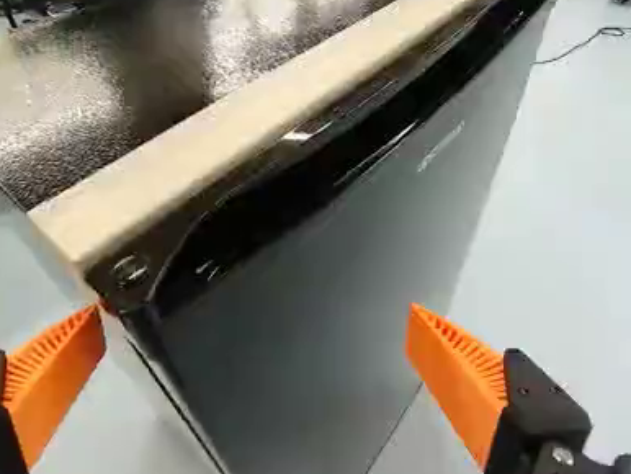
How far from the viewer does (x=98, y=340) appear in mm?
167

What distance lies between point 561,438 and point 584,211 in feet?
4.630

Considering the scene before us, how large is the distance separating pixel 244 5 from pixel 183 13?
57 millimetres

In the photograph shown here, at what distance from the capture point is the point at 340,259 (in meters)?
0.236

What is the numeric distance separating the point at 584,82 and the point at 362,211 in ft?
7.171

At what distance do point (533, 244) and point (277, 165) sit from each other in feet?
3.978

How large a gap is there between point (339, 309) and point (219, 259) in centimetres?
13.7

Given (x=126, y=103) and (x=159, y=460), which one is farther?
(x=159, y=460)

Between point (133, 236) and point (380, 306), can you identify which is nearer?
point (133, 236)

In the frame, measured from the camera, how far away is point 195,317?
0.488 ft

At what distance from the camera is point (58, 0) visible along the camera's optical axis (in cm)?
349.2

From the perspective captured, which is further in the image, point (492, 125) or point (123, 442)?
point (123, 442)

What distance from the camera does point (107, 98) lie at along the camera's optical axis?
23.4 centimetres

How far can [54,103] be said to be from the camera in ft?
0.766

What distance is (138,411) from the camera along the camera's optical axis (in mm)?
854

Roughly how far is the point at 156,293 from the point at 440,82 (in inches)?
8.90

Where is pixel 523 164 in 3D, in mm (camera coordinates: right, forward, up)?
(728, 1489, 257)

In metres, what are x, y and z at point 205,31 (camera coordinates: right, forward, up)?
(-0.090, 0.308, 0.169)

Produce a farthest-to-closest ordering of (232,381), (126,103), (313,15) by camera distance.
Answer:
(313,15)
(126,103)
(232,381)

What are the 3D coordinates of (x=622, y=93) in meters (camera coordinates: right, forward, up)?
(1.305, 1.840, 0.616)

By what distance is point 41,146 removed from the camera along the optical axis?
0.197 metres

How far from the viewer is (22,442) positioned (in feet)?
0.353

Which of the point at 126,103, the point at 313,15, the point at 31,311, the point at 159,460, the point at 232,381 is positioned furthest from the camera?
the point at 31,311
